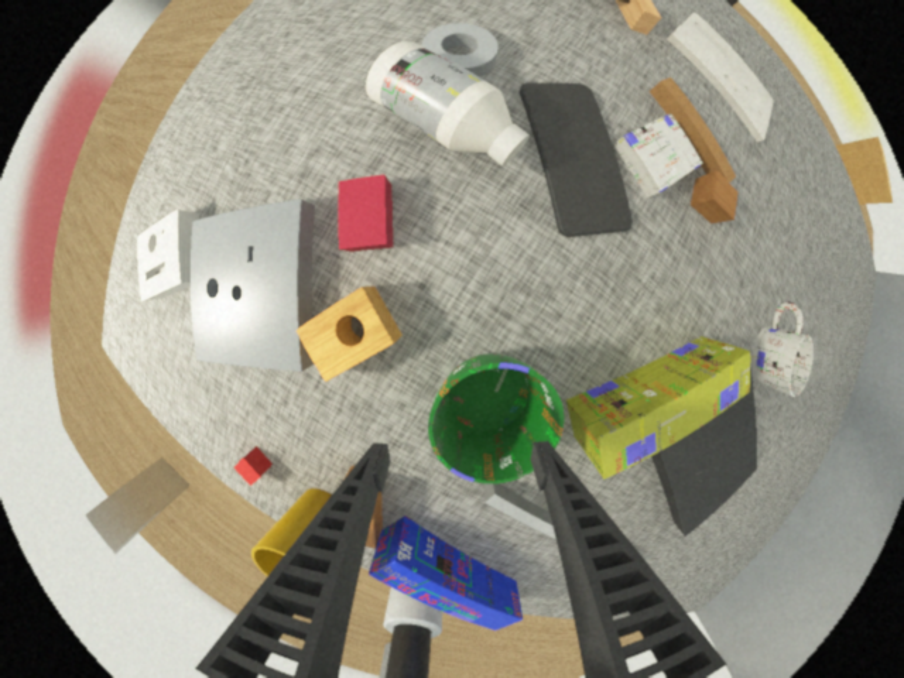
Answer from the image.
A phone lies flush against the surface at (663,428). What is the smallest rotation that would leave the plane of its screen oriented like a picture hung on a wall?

Roughly 90°.

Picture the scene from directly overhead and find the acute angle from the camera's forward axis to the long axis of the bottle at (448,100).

Roughly 54°.

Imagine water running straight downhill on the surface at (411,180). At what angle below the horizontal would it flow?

Roughly 0°.

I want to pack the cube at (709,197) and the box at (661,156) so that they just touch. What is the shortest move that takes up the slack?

Roughly 1.2 centimeters.

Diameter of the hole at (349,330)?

Roughly 2.2 centimeters.

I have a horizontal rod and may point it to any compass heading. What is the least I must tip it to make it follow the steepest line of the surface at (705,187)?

Roughly 90°.

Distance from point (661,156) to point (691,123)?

Roughly 7.5 centimeters.

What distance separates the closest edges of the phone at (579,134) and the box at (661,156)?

Roughly 0.4 centimeters.

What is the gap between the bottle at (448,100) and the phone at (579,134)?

Roughly 2.2 centimeters.

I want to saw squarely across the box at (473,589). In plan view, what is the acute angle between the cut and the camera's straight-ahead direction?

Roughly 45°.

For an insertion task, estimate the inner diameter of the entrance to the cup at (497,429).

Roughly 8.0 centimeters.

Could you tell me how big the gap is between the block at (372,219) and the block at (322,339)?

Roughly 2.8 centimeters.

